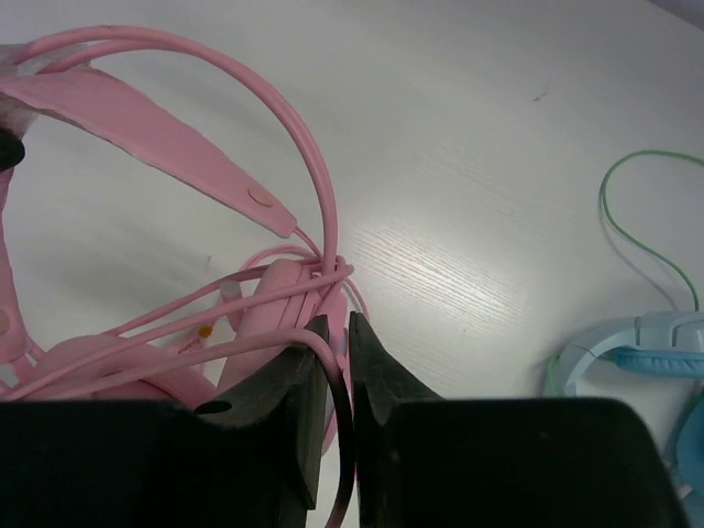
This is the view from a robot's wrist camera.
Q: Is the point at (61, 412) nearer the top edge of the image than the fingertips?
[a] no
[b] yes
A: [a] no
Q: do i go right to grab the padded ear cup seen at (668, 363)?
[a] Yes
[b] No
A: [a] Yes
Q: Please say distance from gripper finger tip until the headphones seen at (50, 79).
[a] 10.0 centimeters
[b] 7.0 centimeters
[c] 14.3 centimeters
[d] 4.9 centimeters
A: [c] 14.3 centimeters
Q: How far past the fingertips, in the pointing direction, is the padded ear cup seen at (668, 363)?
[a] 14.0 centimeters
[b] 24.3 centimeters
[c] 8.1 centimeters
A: [c] 8.1 centimeters
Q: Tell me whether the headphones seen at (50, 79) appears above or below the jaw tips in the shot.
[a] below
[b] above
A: [b] above
